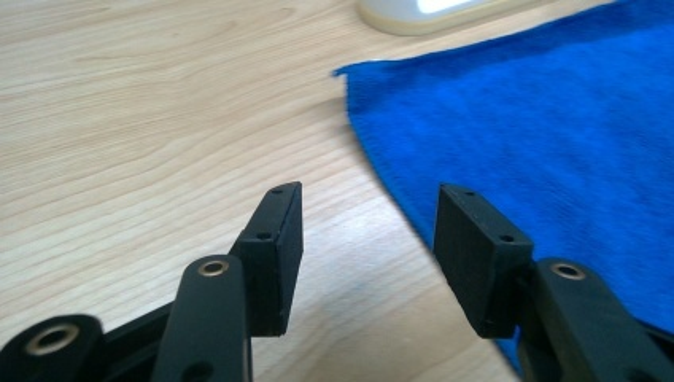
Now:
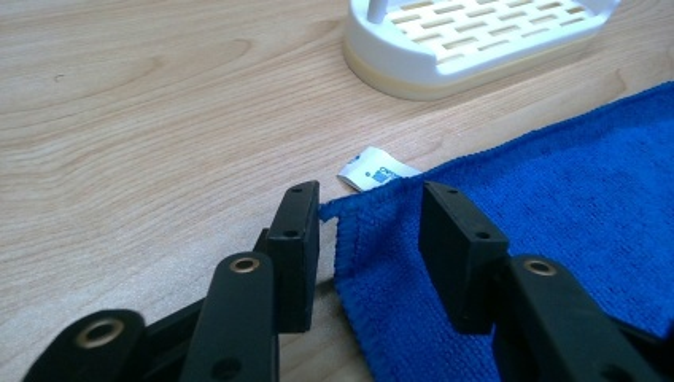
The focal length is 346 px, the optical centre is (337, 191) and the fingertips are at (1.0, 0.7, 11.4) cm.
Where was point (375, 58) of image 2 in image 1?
[377, 5]
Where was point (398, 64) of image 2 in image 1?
[391, 5]
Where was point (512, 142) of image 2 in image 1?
[472, 46]
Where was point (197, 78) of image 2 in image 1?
[259, 31]
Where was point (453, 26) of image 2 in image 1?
out of view
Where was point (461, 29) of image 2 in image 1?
out of view
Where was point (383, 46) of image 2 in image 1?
out of view
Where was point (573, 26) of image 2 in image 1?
out of view
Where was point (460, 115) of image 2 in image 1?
[442, 43]
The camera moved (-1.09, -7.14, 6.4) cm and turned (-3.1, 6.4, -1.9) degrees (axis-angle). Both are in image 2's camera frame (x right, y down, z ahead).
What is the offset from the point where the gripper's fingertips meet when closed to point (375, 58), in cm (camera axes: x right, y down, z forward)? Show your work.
Match in image 1: (377, 5)
Lens distortion: small
With the camera's turn undone = (377, 5) rotated by (3.1, -6.4, 1.9) degrees = (345, -17)
Shift in y = -17 - 58 = -75 px
Pixels from centre = -17 - 191 = -208 px
Depth = (focal length × move down - pixels from centre × move ahead) / shift = (346 × (-7.14) - (-208) × 6.4) / (-75) = (-2470.44 - (-1331.2)) / (-75) = -1139.24 / (-75) = 15.2 cm
Right of the camera = (x - centre x) × depth / focal length = (375 - 337) × 15.2 / 346 = 1.7 cm
Down from the camera = (y - centre y) × depth / focal length = (58 - 191) × 15.2 / 346 = -5.8 cm
Offset = (right, down, depth) - fingertips = (1.7, -5.8, 15.2) - (1.0, 0.7, 11.4) = (0.7, -6.5, 3.8) cm
Between the fingers? no
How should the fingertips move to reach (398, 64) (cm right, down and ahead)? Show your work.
Match in image 1: (391, 5)
Lens distortion: small
With the camera's turn undone = (391, 5) rotated by (3.1, -6.4, 1.9) degrees = (360, -16)
Shift in y = -16 - 64 = -80 px
Pixels from centre = -16 - 191 = -207 px
Depth = (focal length × move down - pixels from centre × move ahead) / shift = (346 × (-7.14) - (-207) × 6.4) / (-80) = (-2470.44 - (-1324.8)) / (-80) = -1145.64 / (-80) = 14.3 cm
Right of the camera = (x - centre x) × depth / focal length = (398 - 337) × 14.3 / 346 = 2.5 cm
Down from the camera = (y - centre y) × depth / focal length = (64 - 191) × 14.3 / 346 = -5.2 cm
Offset = (right, down, depth) - fingertips = (2.5, -5.2, 14.3) - (1.0, 0.7, 11.4) = (1.5, -5.9, 2.9) cm
Between the fingers? no
